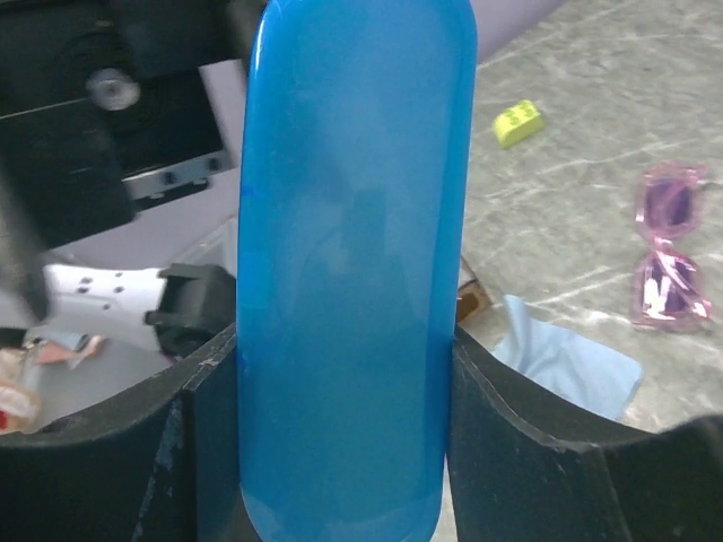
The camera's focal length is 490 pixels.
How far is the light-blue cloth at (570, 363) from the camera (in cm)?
35.7
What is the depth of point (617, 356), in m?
0.359
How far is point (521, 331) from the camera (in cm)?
40.2
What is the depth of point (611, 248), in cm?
40.6
